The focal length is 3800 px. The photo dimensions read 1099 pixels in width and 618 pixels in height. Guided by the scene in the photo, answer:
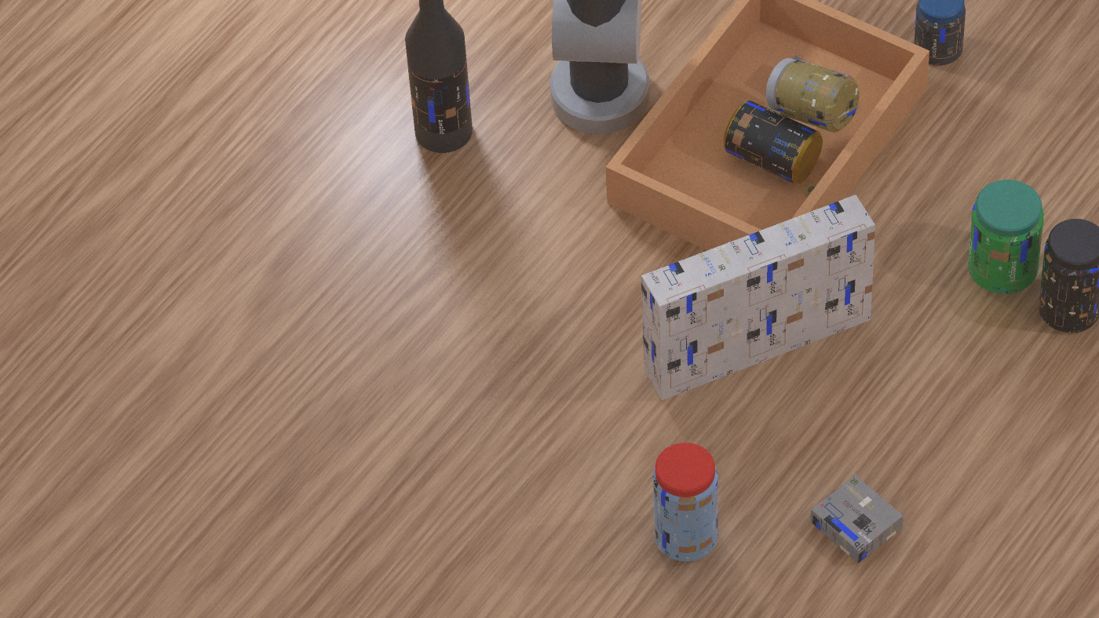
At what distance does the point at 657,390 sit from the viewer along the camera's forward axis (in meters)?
4.725

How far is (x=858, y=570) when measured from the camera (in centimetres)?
456.2

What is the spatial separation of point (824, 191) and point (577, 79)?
0.372 metres

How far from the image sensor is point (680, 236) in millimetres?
4871

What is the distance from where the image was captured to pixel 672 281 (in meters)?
4.586

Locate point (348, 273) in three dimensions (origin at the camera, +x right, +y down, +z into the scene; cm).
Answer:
(-25.8, -4.6, 486.1)

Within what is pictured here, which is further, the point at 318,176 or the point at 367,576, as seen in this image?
the point at 318,176

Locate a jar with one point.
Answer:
(1071, 277)

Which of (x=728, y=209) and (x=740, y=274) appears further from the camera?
(x=728, y=209)

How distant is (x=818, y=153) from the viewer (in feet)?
16.117

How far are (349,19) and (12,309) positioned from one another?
63.2 cm

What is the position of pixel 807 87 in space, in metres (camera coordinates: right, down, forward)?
(0.329, -0.283, 4.847)

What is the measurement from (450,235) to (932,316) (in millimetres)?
627

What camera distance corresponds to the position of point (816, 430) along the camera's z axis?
4686 millimetres

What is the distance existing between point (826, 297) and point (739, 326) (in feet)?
0.393

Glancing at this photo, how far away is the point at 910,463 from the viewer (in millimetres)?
4651

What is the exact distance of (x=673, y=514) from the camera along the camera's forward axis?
4.495m
